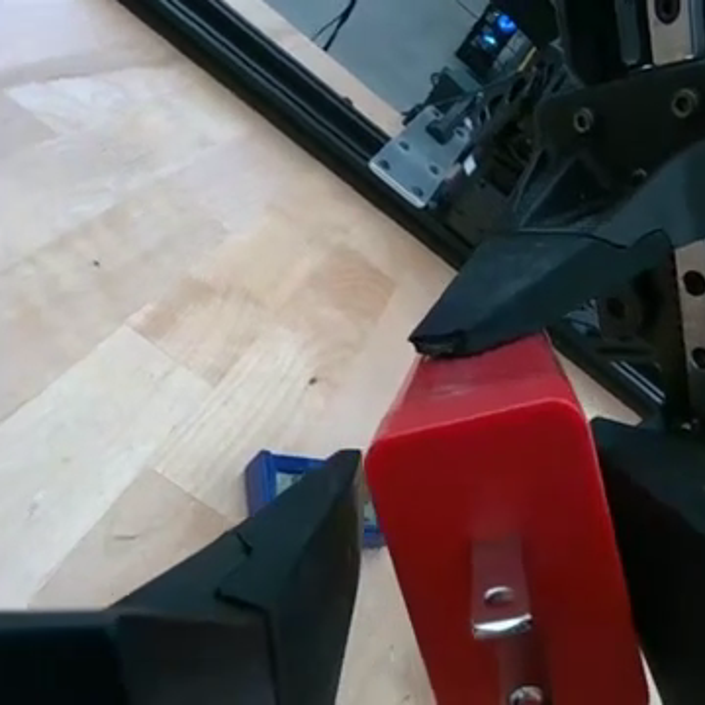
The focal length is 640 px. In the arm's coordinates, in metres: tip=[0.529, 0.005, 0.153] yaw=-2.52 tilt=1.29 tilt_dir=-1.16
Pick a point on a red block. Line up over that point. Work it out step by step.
Red block: at (482, 461)
Going straight down, the gripper lands: below the image
Error right in the image ~ -0.018 m
Error up in the image ~ -0.022 m (as if seen from straight overhead; perspective puts the point's pixel above the landing spot)
Image right, in the arm's axes = (cos(yaw), sin(yaw)) = (cos(-2.52), sin(-2.52)) = (-0.813, -0.582)
Image up, in the arm's axes = (-sin(yaw), cos(yaw)) = (0.582, -0.813)
Move = error right * image right + error up * image up = -0.018 * (-0.813, -0.582) + (-0.022) * (0.582, -0.813) = (0.002, 0.028) m
Target = tip + move = (0.529, 0.005) + (0.002, 0.028) = (0.531, 0.033) m
Length of the move = sqrt(0.002**2 + 0.028**2) = 0.028 m
Lined up to begin with (within 0.02 m)? 0.028 >= 0.02, so no
